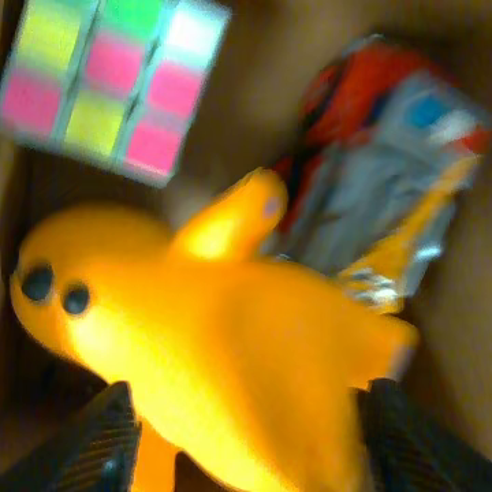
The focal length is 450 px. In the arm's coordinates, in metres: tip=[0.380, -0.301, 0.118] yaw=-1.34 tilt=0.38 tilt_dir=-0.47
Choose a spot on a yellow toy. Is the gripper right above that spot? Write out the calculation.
Yellow toy: pixel (241, 343)
Going straight down, the gripper lands at: (228, 355)
Offset right in the image ≈ 0.005 m
Offset up in the image ≈ 0.002 m
Image right, in the arm's axes = (cos(yaw), sin(yaw)) = (cos(-1.34), sin(-1.34)) = (0.229, -0.973)
Image up, in the arm's axes = (-sin(yaw), cos(yaw)) = (0.973, 0.229)
Move = offset right × image right + offset up × image up = 0.005 × (0.229, -0.973) + 0.002 × (0.973, 0.229) = (0.003, -0.004) m
Target = tip + move = (0.380, -0.301) + (0.003, -0.004) = (0.383, -0.305) m
Length of the move = √(0.003² + (-0.004)²) = 0.005 m
Lined up (within 0.02 m)? 0.005 < 0.02, so yes
